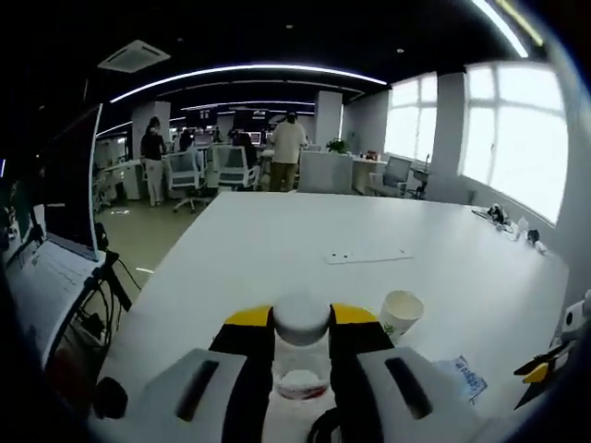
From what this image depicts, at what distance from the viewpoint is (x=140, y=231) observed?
1.905 m

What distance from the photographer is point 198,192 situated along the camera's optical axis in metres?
2.773

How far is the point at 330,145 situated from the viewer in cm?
351.4

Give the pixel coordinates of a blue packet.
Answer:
(466,377)

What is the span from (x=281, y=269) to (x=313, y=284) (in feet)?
0.292

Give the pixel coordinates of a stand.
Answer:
(39, 221)

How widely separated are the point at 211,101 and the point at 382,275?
615.7 centimetres

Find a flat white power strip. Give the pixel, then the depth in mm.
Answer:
[369, 257], 527 mm

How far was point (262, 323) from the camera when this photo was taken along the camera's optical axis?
0.088 meters

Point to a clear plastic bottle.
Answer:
(301,362)

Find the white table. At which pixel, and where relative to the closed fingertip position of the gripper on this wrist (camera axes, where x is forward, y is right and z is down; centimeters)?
(277, 230), offset (51.6, -7.8, -1.5)

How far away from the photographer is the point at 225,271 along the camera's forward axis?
43.1cm

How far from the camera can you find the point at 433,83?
2.190 m

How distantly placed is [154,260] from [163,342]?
5.693ft

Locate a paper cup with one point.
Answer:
[399,312]

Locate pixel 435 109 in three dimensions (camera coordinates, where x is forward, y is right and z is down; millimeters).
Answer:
(2361, 2297, -1892)

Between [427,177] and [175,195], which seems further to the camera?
[175,195]

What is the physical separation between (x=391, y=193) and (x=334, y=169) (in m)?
1.530

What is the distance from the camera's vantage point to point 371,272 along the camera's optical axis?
0.460 meters

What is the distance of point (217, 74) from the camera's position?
137.75 inches

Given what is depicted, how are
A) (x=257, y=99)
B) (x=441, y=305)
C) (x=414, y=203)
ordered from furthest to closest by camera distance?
(x=257, y=99) > (x=414, y=203) > (x=441, y=305)

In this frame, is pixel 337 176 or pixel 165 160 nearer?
pixel 337 176

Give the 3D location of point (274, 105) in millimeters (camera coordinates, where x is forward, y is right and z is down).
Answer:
(5156, -819, -3445)
